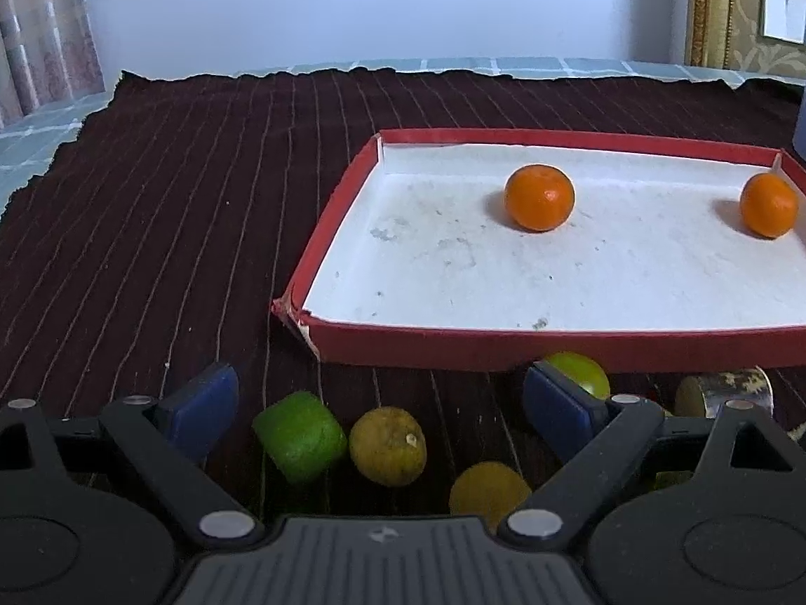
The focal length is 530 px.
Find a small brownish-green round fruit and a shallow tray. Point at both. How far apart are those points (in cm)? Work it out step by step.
Small brownish-green round fruit: pixel (385, 440), depth: about 17.5 cm
Shallow tray: pixel (416, 269), depth: about 28.8 cm
Offset across the image: about 5.8 cm
Depth offset = 28.8 - 17.5 = 11.3 cm
Total distance = sqrt(offset across the image^2 + depth offset^2) = sqrt(5.8^2 + 11.3^2) = 12.7 cm
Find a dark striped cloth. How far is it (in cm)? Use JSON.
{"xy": [135, 266], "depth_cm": 31.2}
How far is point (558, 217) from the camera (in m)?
0.296
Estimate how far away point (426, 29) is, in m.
0.885
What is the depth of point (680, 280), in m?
0.256
